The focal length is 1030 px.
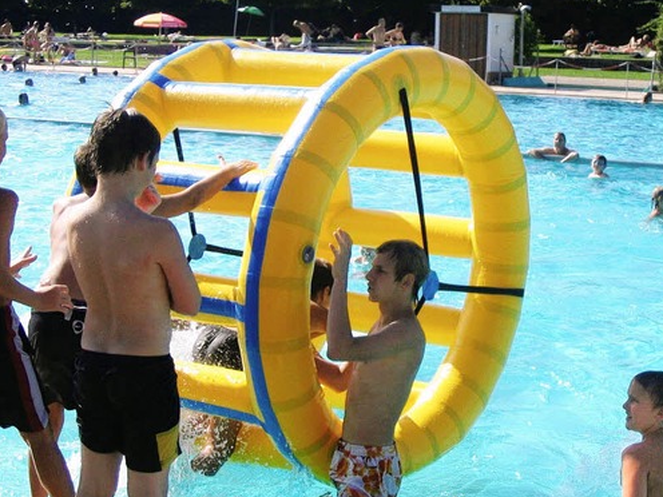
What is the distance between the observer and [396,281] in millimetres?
3504

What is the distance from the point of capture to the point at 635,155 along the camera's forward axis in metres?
15.0

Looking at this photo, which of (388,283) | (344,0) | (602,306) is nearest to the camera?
(388,283)

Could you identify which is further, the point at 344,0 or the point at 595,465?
the point at 344,0

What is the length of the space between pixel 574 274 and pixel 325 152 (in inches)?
223

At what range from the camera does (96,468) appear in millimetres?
2912

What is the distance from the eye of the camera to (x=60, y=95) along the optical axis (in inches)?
868

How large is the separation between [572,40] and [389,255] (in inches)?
1515

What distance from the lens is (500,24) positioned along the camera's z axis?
1004 inches

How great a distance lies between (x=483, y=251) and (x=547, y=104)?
16.6 meters

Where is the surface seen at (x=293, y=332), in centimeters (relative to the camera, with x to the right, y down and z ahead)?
(-12, 27, 337)

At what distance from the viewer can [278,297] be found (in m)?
3.31

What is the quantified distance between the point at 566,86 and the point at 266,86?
20.9 meters

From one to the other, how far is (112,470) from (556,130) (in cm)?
1539

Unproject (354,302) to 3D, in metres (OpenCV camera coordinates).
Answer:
(0.11, 0.24, 4.65)

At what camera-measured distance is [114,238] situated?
2682 mm

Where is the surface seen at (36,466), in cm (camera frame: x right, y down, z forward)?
(-93, 69, 329)

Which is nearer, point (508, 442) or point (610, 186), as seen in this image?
point (508, 442)

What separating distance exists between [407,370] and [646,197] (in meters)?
9.22

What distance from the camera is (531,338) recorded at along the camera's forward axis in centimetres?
697

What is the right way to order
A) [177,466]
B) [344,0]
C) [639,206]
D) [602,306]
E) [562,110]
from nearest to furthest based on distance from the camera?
[177,466]
[602,306]
[639,206]
[562,110]
[344,0]

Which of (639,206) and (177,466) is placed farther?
(639,206)

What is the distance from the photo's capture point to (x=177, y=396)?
113 inches
